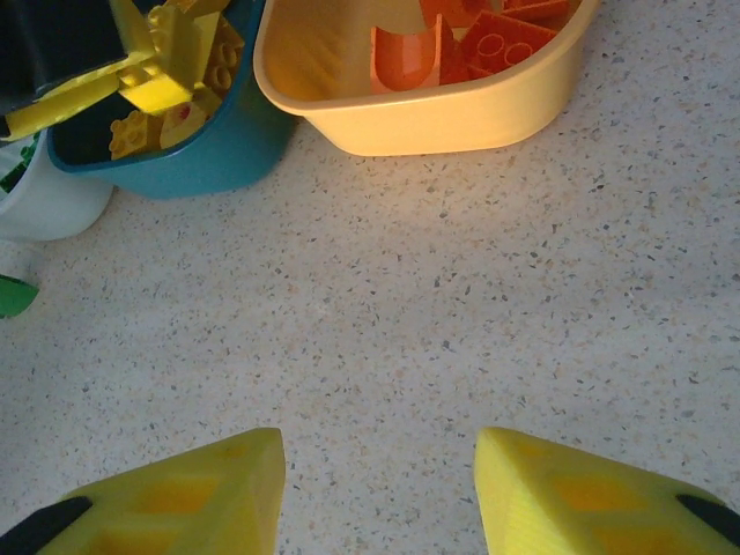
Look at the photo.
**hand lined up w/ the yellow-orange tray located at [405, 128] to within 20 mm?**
No.

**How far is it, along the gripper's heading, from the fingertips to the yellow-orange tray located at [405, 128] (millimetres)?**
156 mm.

